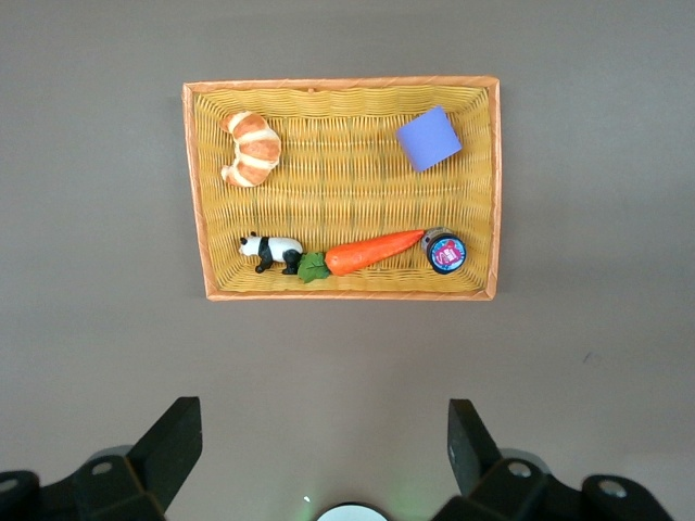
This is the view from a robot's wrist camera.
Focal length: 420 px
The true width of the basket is twenty-eight centimetres.
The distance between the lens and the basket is sixty centimetres.
